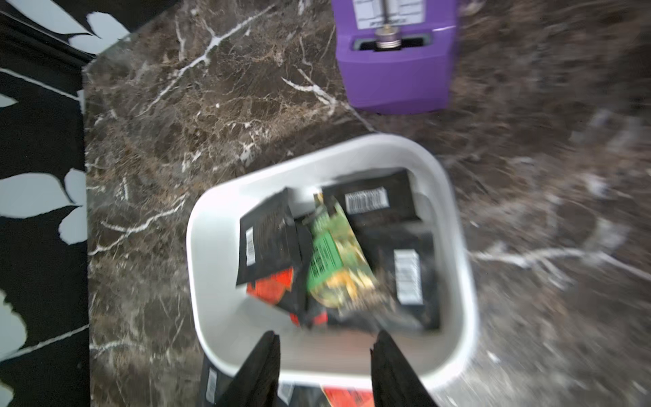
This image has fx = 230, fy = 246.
Prompt: Need depth of pixel (372, 309) from the camera. Reply in plain English.
Response: 18.3 cm or so.

Prompt: how far away is pixel (372, 309) from pixel (213, 314)
Reply in plain English.
Response: Approximately 16.5 cm.

Prompt: What is the direct line distance between pixel (287, 364) and pixel (356, 196)? Reply in plain English.
Response: Roughly 14.7 cm.

Prompt: Is the distance from the camera to pixel (266, 172) smaller than the distance from the camera to pixel (150, 152)? True or false?
Response: true

Prompt: Who's closer to the camera, pixel (213, 314) or pixel (287, 364)? Reply in plain English.
Response: It's pixel (287, 364).

Prompt: Give the depth of pixel (356, 196) relative to the camera. Reply in plain English.
Response: About 19.9 cm.

Prompt: Estimate the true distance between pixel (150, 152) and pixel (439, 137). Reply in plain English.
Response: approx 41.6 cm

Prompt: How far is pixel (439, 137) from where the picture was taken? Reply in plain English.
Response: It's 20.6 cm away.

